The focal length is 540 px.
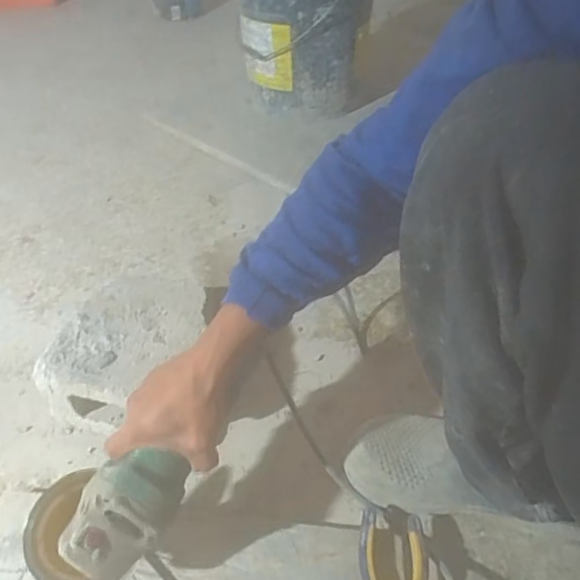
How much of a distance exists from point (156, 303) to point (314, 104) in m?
0.693

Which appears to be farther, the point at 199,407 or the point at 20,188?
the point at 20,188

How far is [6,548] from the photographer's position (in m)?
0.536

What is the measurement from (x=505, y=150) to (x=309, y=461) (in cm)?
45.4

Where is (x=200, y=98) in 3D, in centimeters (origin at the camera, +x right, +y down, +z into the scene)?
(-23.3, -49.5, 139.6)

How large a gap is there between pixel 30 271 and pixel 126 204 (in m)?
0.232

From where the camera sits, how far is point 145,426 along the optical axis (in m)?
0.461

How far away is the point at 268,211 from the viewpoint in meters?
1.001

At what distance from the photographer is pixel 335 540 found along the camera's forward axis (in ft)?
1.773

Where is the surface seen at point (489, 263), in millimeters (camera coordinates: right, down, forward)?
(108, -14, 296)

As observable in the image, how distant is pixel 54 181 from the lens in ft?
3.610

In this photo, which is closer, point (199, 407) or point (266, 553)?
point (199, 407)

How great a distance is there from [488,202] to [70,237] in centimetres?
85.4

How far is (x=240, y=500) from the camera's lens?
0.591 m

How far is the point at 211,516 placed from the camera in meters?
0.571

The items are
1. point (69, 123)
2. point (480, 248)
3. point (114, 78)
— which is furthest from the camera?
point (114, 78)

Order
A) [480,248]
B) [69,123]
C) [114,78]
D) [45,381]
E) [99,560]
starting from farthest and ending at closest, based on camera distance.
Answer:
[114,78] > [69,123] > [45,381] > [99,560] > [480,248]

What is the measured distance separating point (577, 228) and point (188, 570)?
462mm

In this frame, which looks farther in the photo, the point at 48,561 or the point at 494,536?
the point at 494,536

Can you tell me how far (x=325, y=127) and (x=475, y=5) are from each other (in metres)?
0.928

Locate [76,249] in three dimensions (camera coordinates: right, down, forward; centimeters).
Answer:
(-37.5, -7.1, 94.3)

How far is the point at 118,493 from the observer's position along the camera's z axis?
44.0 cm

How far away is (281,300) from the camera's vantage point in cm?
44.3
